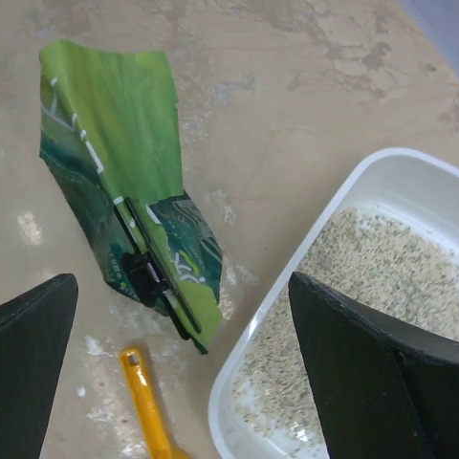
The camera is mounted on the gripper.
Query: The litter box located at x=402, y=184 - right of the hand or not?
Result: yes
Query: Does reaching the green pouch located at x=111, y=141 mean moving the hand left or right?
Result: left
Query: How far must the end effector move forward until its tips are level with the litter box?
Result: approximately 0.223 meters
